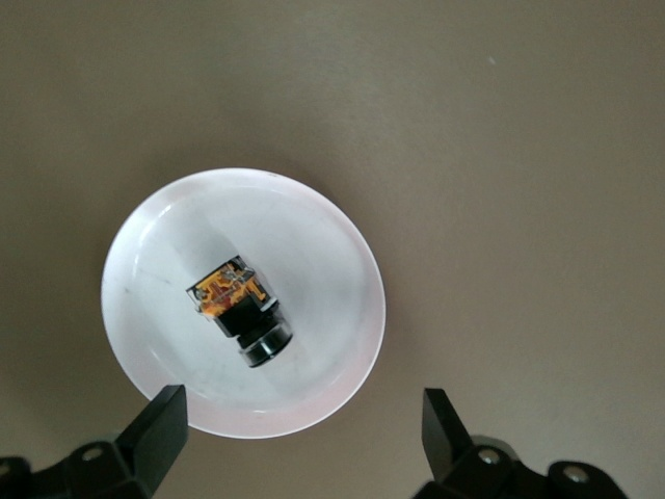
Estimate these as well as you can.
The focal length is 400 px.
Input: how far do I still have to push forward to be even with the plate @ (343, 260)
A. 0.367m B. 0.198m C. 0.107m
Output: C
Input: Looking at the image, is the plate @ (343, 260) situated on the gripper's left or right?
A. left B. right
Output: B
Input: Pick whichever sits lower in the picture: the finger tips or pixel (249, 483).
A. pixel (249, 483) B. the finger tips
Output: A
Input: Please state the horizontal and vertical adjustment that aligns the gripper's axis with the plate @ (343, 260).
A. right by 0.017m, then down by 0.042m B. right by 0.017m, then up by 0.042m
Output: B
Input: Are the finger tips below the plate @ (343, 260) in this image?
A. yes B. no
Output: A
